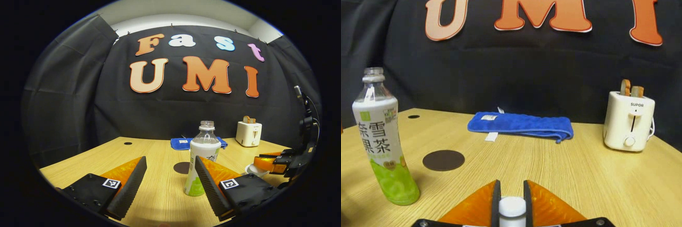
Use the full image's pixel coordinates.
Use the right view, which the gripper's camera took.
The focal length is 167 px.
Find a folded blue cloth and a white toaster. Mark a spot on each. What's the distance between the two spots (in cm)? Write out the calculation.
Folded blue cloth: at (520, 125), depth ≈ 50.7 cm
White toaster: at (629, 121), depth ≈ 32.6 cm
Difference in the image plane ≈ 25.3 cm
Depth difference = 50.7 - 32.6 = 18.1 cm
Straight-line distance = √(difference in the image plane² + depth difference²) = √(25.3² + 18.1²) = 31.1 cm
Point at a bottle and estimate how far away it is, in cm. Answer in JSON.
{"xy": [384, 147], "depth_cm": 13.5}
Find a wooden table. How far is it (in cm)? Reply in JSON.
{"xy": [592, 179], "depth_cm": 25.2}
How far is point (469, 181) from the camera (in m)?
0.251
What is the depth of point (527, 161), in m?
0.336
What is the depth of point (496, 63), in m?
0.615
